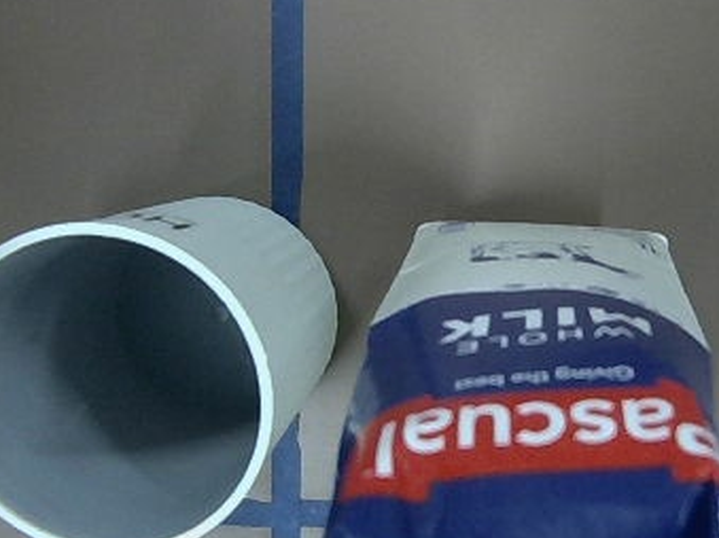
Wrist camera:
point-to-point distance point (x=32, y=354)–point (x=662, y=270) (centimetres):
17
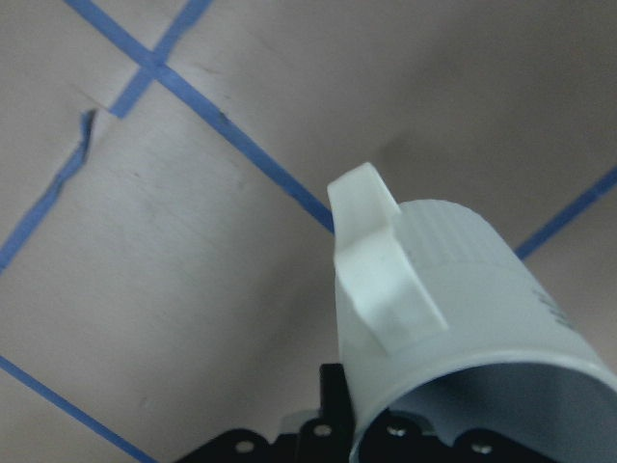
point-to-point distance point (x=250, y=18)–point (x=304, y=16) (centimetres):
3
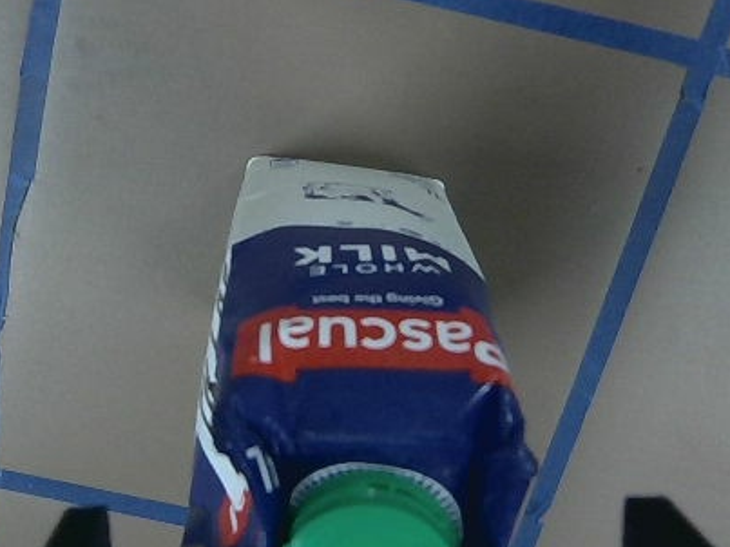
point-to-point distance point (x=17, y=326)–point (x=357, y=15) (centimetres):
19
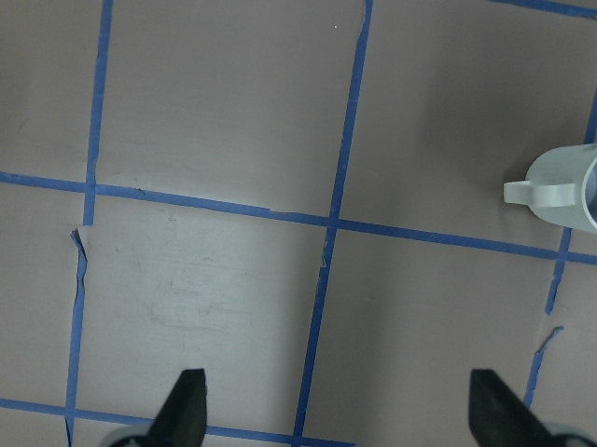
point-to-point distance point (x=234, y=332)–point (x=419, y=229) (centimetres):
22
